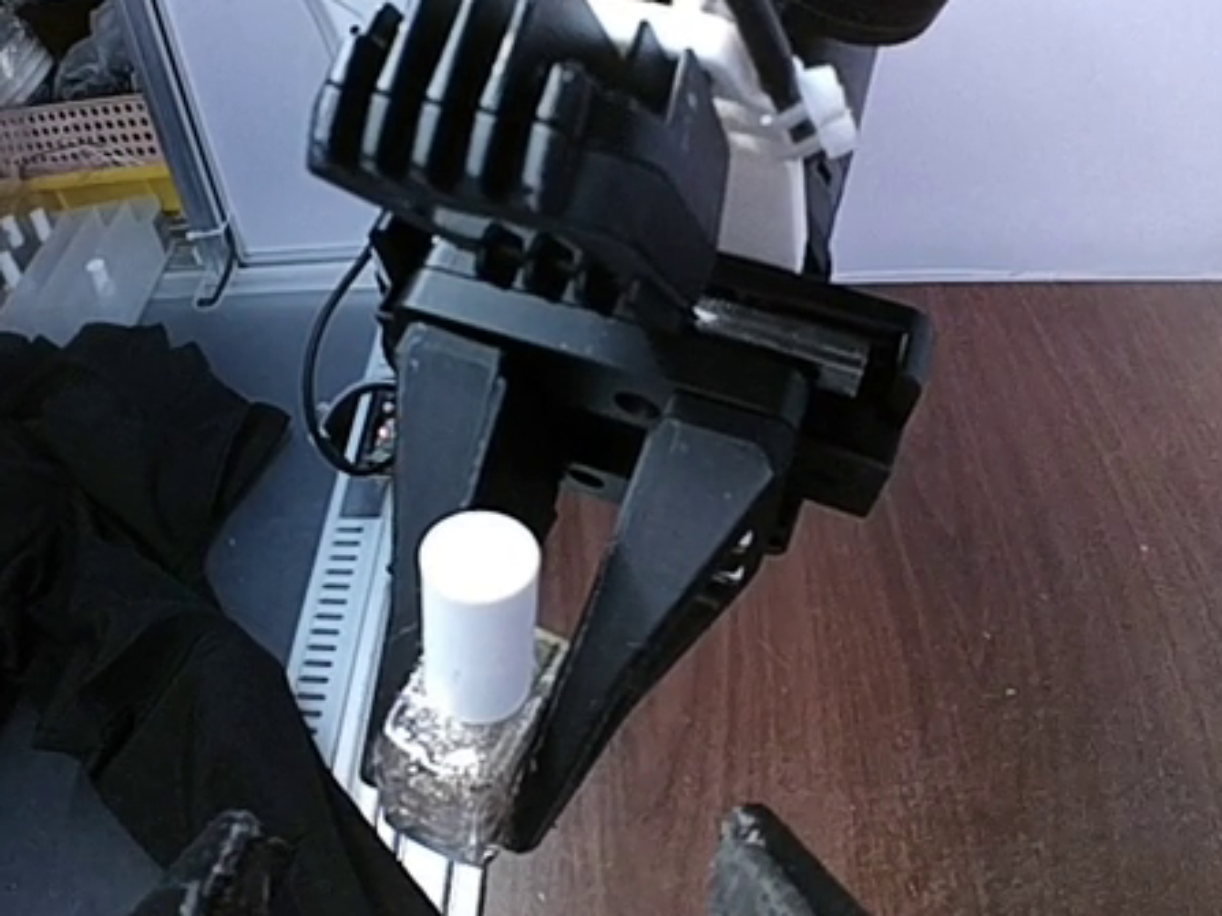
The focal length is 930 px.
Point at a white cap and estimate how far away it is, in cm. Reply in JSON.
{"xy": [479, 559], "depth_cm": 11.7}
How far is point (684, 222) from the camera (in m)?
0.092
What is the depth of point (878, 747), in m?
0.434
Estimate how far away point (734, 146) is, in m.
0.113
